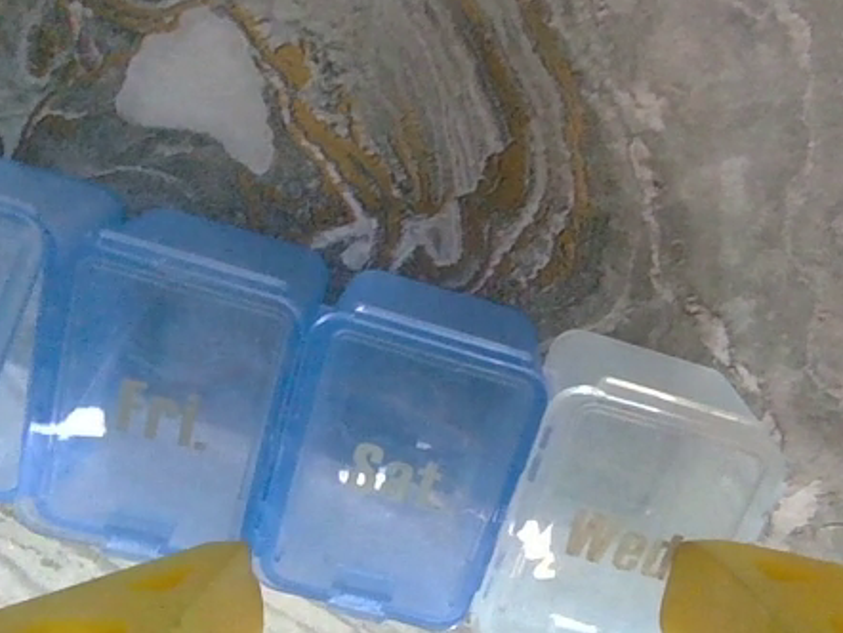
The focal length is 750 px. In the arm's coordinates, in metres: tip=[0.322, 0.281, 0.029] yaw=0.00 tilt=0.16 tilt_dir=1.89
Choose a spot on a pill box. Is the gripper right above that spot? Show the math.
Pill box: at (649, 456)
Going straight down, the gripper lands at: (472, 572)
Offset right in the picture ~ 0.021 m
Offset up in the picture ~ 0.017 m
Picture right, in the arm's axes = (cos(yaw), sin(yaw)) = (cos(0.00), sin(0.00)) = (1.000, 0.000)
Picture up, in the arm's axes = (-sin(yaw), cos(yaw)) = (0.000, 1.000)
Move = offset right * picture right + offset up * picture up = 0.021 * (1.000, 0.000) + 0.017 * (0.000, 1.000) = (0.021, 0.017) m
Target = tip + move = (0.322, 0.281) + (0.021, 0.017) = (0.343, 0.298) m
Distance to move = sqrt(0.021**2 + 0.017**2) = 0.027 m
Lined up (within 0.02 m)? 0.027 >= 0.02, so no
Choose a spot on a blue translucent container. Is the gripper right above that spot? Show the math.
Blue translucent container: at (416, 405)
Going straight down, the gripper lands at: (472, 572)
Offset right in the picture ~ -0.006 m
Offset up in the picture ~ 0.024 m
Picture right, in the arm's axes = (cos(yaw), sin(yaw)) = (cos(0.00), sin(0.00)) = (1.000, 0.000)
Picture up, in the arm's axes = (-sin(yaw), cos(yaw)) = (0.000, 1.000)
Move = offset right * picture right + offset up * picture up = -0.006 * (1.000, 0.000) + 0.024 * (0.000, 1.000) = (-0.006, 0.024) m
Target = tip + move = (0.322, 0.281) + (-0.006, 0.024) = (0.316, 0.305) m
Distance to move = sqrt((-0.006)**2 + 0.024**2) = 0.025 m
Lined up (within 0.02 m)? 0.025 >= 0.02, so no
